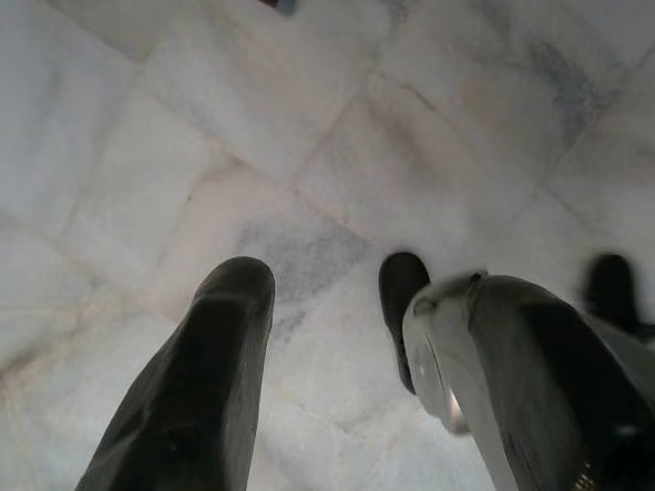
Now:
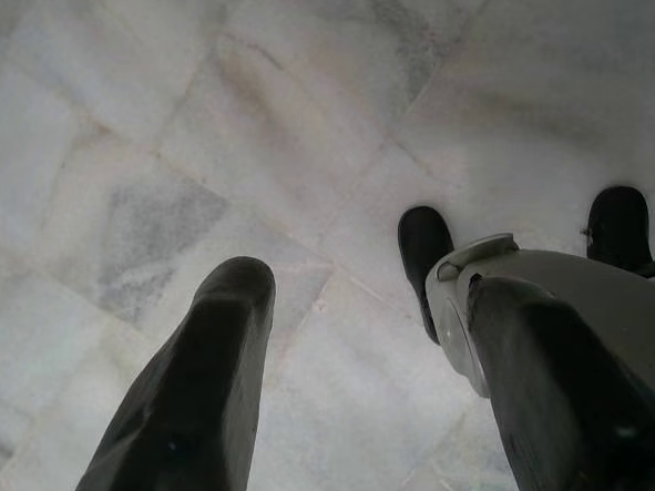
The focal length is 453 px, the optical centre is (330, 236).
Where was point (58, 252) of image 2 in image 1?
[175, 289]
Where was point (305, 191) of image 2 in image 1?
[453, 235]
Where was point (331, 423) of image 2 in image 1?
[467, 481]
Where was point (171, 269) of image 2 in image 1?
[302, 312]
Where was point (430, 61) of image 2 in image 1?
[587, 112]
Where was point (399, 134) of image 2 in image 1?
[553, 182]
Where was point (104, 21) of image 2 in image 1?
[248, 53]
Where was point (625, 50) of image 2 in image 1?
out of view
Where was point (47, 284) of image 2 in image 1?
[159, 323]
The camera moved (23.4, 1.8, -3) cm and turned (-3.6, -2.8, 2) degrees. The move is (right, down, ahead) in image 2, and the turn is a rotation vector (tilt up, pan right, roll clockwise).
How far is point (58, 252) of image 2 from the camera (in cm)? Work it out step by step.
Match in image 1: (175, 289)
Lens distortion: small
Without the rotation = (175, 289) rotated by (3.6, 2.8, -2) degrees = (202, 265)
Parallax in x = 202 - 58 = 144 px
Pixels from centre = 202 - 330 = -128 px
Depth = (focal length * move right - pixels from centre * move ahead) / parallax = (453 * 23.4 - (-128) * (-3)) / 144 = (10600.2 - 384) / 144 = 10216.2 / 144 = 70.9 cm
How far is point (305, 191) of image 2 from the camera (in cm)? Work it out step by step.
Match in image 1: (453, 235)
Lens distortion: small
Without the rotation = (453, 235) rotated by (3.6, 2.8, -2) degrees = (477, 202)
Parallax in x = 477 - 305 = 172 px
Pixels from centre = 477 - 330 = 147 px
Depth = (focal length * move right - pixels from centre * move ahead) / parallax = (453 * 23.4 - 147 * (-3)) / 172 = (10600.2 - (-441)) / 172 = 11041.2 / 172 = 64.2 cm
